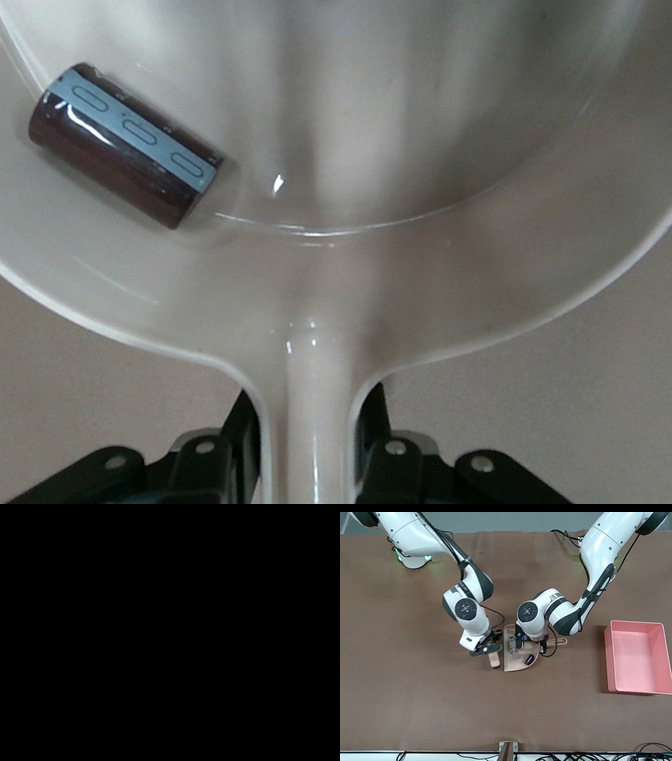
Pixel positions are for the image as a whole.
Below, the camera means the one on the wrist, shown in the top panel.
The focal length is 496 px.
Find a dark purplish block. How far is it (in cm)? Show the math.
Location: (125, 146)
Edge pixels: (97, 181), (148, 107)
Size in pixels = √((148 - 97)² + (181 - 107)²) = 90 px
True size ≈ 3.0 cm
Depth = focal length · true size / size in pixels = 496 · 3.0 / 90 = 16.5 cm
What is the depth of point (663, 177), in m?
0.131
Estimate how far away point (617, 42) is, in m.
0.152
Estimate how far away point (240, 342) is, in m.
0.147
